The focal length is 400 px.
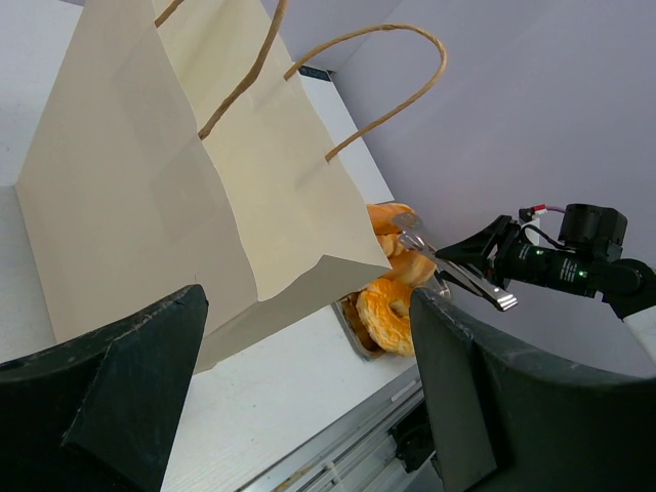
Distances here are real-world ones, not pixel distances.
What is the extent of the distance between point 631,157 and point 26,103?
0.899 meters

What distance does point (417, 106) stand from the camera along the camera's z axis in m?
0.905

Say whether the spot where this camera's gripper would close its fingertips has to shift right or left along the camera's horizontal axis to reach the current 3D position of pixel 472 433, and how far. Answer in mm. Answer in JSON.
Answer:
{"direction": "right", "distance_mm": 39}

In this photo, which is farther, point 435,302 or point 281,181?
point 281,181

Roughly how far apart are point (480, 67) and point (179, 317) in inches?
34.12

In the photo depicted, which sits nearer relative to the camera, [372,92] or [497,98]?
[497,98]

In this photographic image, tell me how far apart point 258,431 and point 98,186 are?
0.342 meters

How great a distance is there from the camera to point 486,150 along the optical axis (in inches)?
32.45

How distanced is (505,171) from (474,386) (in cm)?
81.9

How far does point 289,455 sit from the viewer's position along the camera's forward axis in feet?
1.642

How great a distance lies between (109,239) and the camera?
278 millimetres

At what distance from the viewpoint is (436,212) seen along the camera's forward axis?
35.98 inches

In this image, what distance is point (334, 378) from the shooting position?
0.590 meters

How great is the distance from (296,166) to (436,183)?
2.191ft

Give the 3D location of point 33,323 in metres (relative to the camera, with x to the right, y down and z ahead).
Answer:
(-0.279, 0.071, 0.386)

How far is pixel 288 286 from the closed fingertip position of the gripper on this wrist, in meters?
0.049

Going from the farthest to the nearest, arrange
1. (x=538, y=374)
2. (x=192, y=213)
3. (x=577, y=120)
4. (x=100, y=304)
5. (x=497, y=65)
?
(x=497, y=65) → (x=577, y=120) → (x=100, y=304) → (x=192, y=213) → (x=538, y=374)

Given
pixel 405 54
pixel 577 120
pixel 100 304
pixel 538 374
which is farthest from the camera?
pixel 405 54

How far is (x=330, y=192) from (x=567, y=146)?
646 millimetres

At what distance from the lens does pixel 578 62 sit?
2.295ft

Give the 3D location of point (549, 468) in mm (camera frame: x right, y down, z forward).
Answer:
(36, 35, 63)

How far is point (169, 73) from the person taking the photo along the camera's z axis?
0.703 feet

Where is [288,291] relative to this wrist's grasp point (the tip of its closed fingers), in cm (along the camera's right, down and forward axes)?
(-1.1, 0.4, 5.5)

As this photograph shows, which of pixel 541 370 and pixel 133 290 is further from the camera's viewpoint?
pixel 133 290

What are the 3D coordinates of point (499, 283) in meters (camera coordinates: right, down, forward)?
(0.264, 0.049, 0.590)

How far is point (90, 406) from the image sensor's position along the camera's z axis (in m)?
0.077

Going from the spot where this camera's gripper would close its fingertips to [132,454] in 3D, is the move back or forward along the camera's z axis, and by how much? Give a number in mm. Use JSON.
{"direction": "back", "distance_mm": 55}
